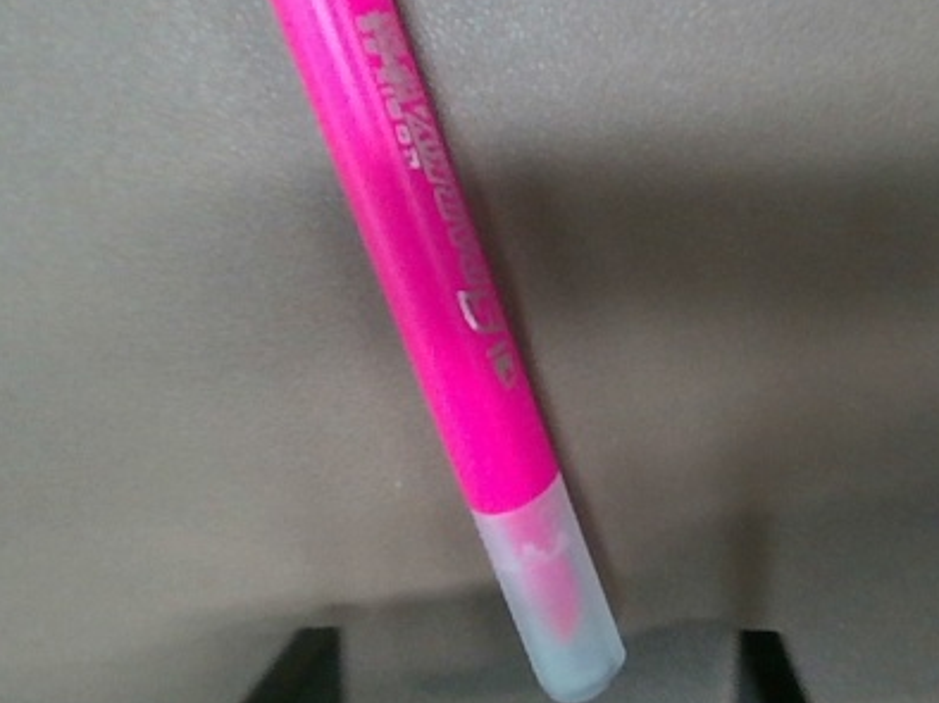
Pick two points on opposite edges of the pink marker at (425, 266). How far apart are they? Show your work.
True span ≈ 1.5 cm
Edges: (383, 282), (479, 246)
Span in the image = √((479 - 383)² + (282 - 246)²) = 103 px
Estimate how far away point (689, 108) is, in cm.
13.6
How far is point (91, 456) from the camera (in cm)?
15.3
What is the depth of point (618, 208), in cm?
14.2
